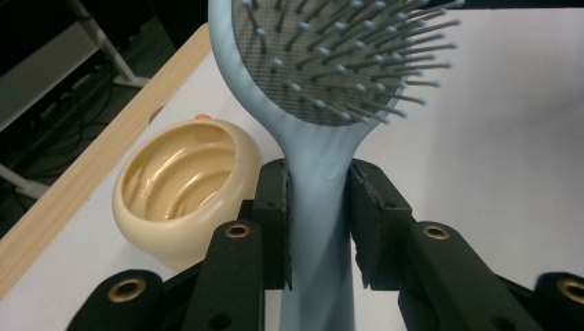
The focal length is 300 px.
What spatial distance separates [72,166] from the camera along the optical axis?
398 millimetres

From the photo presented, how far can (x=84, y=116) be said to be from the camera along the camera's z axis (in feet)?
5.343

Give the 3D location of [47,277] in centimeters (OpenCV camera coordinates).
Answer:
(-22.9, 10.5, 27.7)

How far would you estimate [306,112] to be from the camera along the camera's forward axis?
88 millimetres

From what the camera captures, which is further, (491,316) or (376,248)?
(376,248)

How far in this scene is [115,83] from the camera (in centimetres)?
176.3

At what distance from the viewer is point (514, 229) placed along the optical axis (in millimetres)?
227

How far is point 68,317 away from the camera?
0.823ft

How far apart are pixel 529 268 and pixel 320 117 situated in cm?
21.9

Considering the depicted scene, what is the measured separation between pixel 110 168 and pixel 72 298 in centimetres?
16.9

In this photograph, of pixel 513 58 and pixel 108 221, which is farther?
pixel 513 58

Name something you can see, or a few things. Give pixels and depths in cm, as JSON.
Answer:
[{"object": "cream plastic bowl", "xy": [182, 189], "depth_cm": 25.6}]

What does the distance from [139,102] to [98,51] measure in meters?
1.593

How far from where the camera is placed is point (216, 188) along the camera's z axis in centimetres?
26.0

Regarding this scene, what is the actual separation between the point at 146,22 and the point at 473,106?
91.26 inches

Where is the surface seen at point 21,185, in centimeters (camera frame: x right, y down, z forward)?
(-118.9, 8.7, 130.3)

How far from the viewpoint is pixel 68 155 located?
1465 millimetres

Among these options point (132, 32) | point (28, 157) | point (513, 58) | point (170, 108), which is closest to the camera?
point (513, 58)
